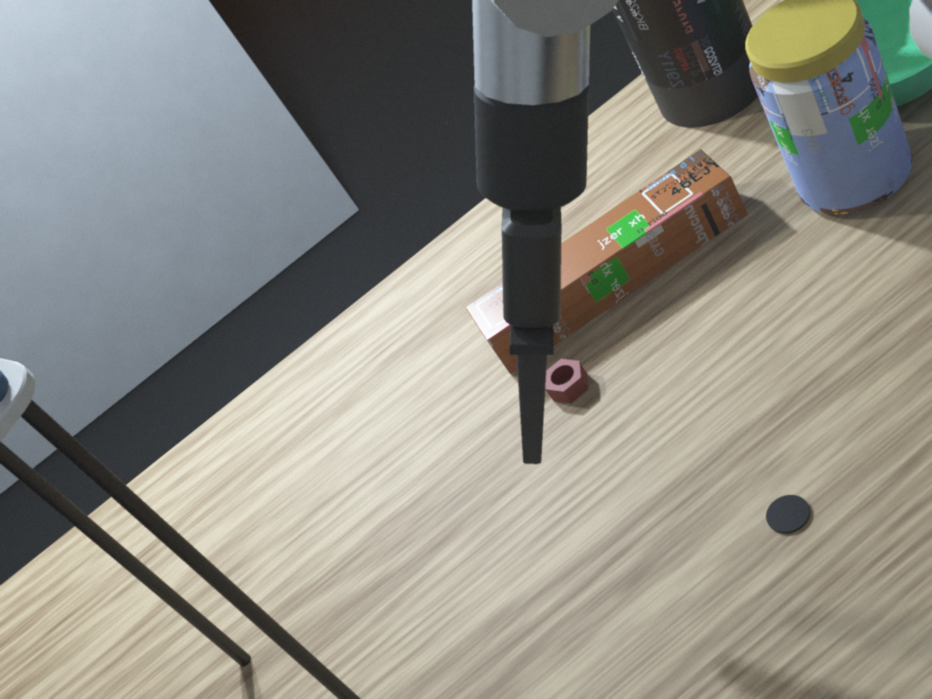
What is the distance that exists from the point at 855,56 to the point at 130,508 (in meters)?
0.492

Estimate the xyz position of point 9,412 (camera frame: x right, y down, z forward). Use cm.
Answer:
(-20.0, 2.7, 57.9)

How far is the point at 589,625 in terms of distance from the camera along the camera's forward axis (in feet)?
2.488

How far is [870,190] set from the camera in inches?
33.42

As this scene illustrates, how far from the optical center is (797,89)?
0.797 m

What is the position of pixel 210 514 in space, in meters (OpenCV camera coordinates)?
(-0.187, 0.121, 0.971)

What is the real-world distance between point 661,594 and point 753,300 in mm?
218

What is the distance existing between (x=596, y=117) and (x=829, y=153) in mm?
275

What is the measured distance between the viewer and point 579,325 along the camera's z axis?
0.916m

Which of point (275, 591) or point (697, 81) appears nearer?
point (275, 591)

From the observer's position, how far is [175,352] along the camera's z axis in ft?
7.242

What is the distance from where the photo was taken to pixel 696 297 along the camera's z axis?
2.909ft

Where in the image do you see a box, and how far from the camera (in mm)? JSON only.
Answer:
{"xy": [627, 248], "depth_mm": 893}

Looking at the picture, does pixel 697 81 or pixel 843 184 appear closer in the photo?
pixel 843 184

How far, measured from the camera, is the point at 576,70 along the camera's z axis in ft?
1.916

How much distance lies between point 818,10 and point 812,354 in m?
0.210

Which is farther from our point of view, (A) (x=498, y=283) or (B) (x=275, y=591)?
(A) (x=498, y=283)

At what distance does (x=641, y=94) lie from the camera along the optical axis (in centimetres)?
105.8

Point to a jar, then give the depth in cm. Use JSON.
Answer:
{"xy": [829, 103], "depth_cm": 79.9}
